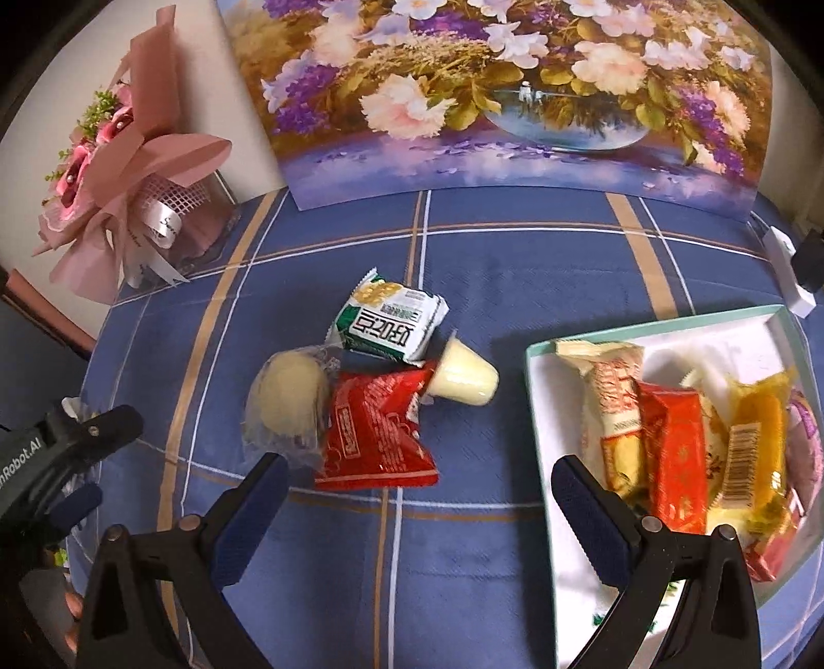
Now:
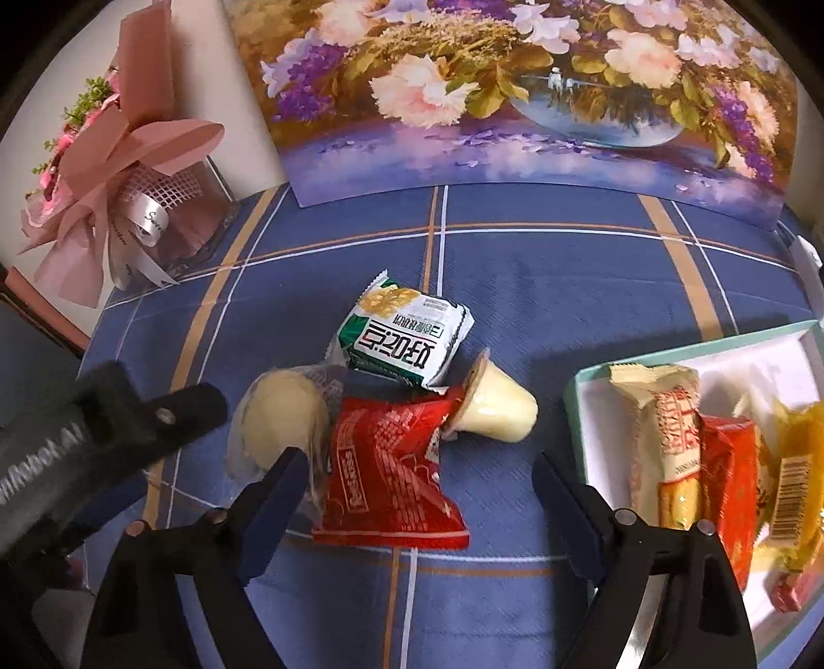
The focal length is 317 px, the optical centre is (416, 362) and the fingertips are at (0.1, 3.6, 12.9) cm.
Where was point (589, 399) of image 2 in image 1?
[541, 370]
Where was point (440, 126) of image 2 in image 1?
[422, 138]
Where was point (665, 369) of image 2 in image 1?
[611, 345]
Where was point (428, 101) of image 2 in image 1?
[411, 116]
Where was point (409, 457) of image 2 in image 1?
[393, 415]
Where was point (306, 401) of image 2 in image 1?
[311, 374]
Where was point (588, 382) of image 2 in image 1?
[540, 356]
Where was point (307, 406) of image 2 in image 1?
[311, 379]
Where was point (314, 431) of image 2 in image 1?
[318, 398]
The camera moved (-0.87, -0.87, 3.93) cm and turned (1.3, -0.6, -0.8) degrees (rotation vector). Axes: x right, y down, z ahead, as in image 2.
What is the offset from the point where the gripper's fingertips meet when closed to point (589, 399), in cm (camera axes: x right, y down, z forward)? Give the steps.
In image 1: (541, 370)
Lens distortion: too large to triangulate
Depth by eye ≈ 15.1 cm
Right of the camera ≈ 9.2 cm
Down from the camera ≈ 2.0 cm
Offset = (right, down, depth) - fingertips = (9.2, 2.0, 15.1) - (0.1, 3.6, 12.9) = (9.1, -1.6, 2.2) cm
Would closing now pinch that exact spot? no
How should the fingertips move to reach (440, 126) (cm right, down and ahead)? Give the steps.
In image 1: (422, 138)
Lens distortion: too large to triangulate
Depth by eye ≈ 21.7 cm
Right of the camera ≈ 2.0 cm
Down from the camera ≈ -20.3 cm
Offset = (right, down, depth) - fingertips = (2.0, -20.3, 21.7) - (0.1, 3.6, 12.9) = (1.9, -23.9, 8.8) cm
Would closing now pinch that exact spot? no
